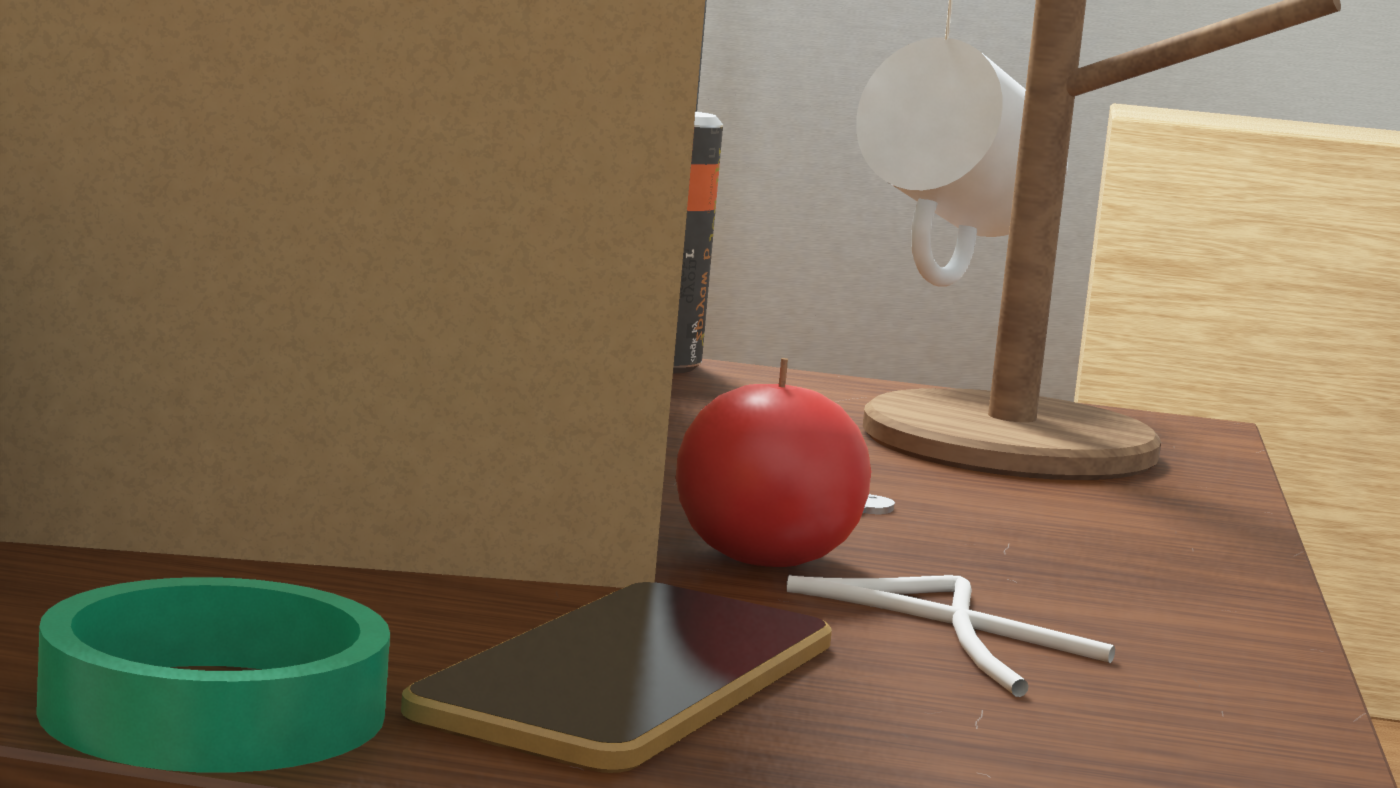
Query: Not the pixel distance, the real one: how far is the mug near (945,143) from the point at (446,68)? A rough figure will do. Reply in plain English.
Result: About 0.43 m, straight-line.
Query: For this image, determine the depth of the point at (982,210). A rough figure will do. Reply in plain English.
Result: It's about 1.13 m away.
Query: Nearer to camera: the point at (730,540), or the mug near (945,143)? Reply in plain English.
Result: It's the point at (730,540).
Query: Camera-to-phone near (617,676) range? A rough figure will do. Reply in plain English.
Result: The depth is 0.63 m.
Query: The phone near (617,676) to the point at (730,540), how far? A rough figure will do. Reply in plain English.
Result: My estimate is 0.15 m.
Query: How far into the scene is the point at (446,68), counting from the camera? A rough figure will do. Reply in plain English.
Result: Approximately 0.72 m.
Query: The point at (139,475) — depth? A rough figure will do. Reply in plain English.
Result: Estimated at 0.74 m.
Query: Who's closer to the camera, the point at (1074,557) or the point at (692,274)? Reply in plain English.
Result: That would be the point at (1074,557).
